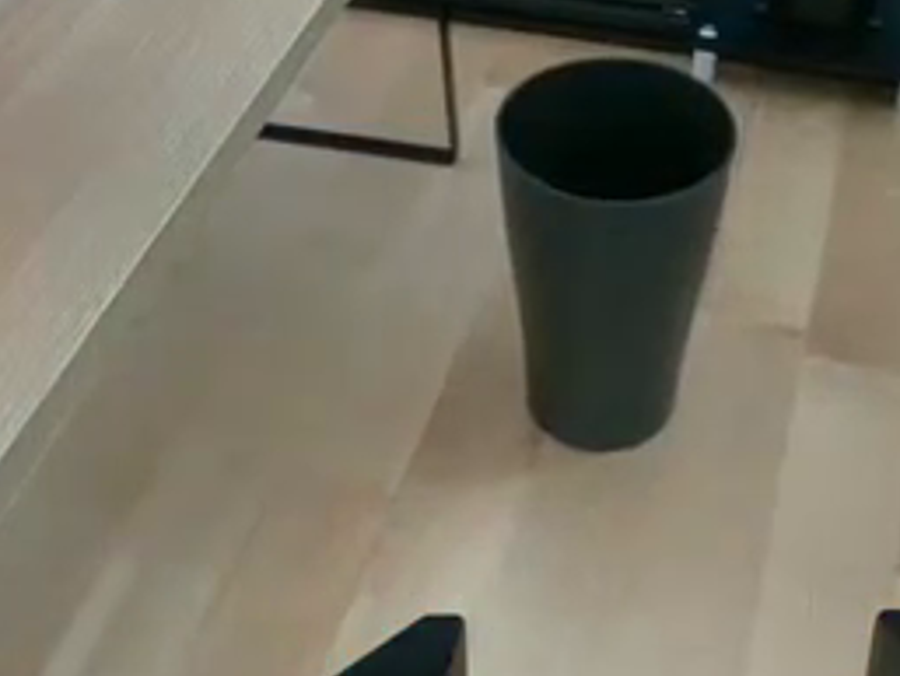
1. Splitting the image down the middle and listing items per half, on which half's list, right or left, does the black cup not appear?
left
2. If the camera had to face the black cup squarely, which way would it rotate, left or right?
right
